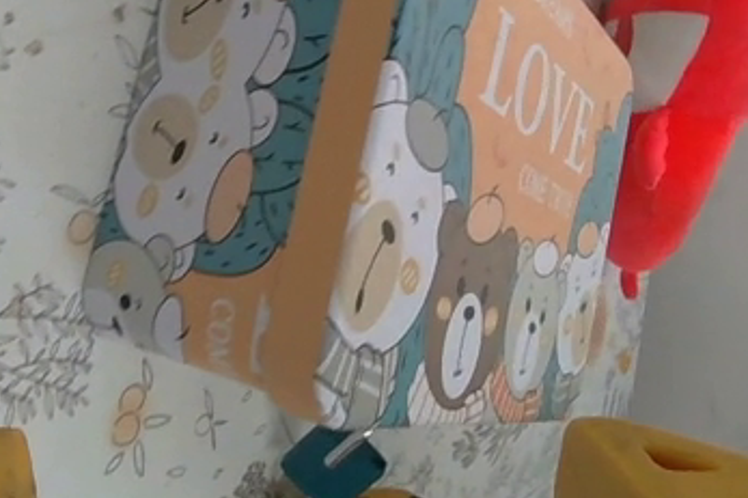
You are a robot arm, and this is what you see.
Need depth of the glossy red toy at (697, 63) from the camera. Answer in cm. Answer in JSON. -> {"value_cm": 42.6}
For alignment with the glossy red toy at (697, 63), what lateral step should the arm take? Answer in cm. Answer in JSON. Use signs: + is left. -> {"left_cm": -20.6}
